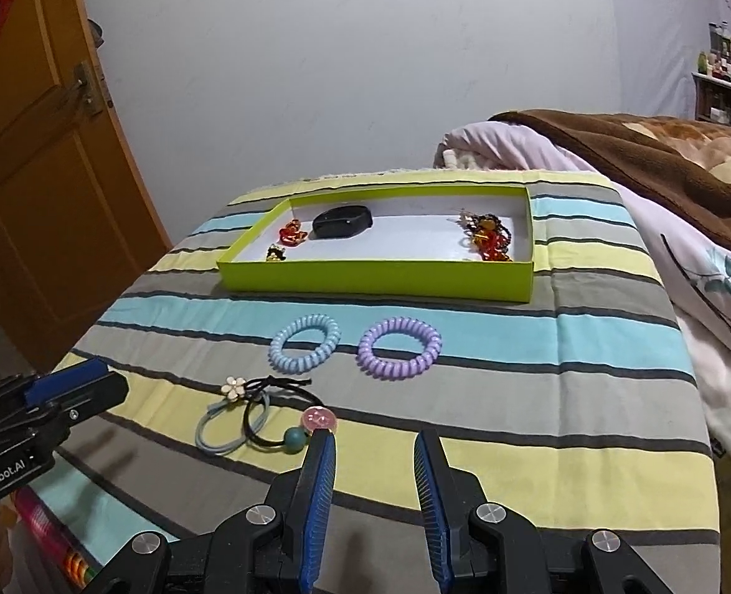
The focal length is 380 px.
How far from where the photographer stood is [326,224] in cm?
40.0

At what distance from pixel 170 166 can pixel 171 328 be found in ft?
4.01

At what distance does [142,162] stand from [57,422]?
1451 mm

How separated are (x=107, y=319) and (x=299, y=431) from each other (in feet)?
1.14

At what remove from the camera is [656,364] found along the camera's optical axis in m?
0.19

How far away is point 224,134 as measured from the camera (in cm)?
126.4

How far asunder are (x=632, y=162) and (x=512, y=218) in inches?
15.37

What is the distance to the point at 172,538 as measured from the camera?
6.36 inches

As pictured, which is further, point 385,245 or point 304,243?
point 304,243

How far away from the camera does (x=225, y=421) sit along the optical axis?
0.23 m

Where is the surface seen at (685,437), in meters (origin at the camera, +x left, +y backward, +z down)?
(-0.176, -0.144, 0.070)

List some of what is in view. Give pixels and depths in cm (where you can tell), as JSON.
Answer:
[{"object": "green tray", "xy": [375, 286], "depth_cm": 29.9}, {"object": "purple coil tie", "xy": [400, 347]}, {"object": "blue coil tie", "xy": [304, 342]}, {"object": "black band", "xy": [341, 220]}, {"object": "orange door", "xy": [18, 132]}]

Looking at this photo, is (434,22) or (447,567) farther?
(434,22)

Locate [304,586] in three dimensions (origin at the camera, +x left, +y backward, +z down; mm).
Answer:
(13, -60, 57)

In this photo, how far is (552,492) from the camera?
0.15 m

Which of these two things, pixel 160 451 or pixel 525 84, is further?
pixel 525 84

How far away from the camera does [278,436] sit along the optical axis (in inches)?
8.36

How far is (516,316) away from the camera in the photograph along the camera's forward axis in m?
0.25
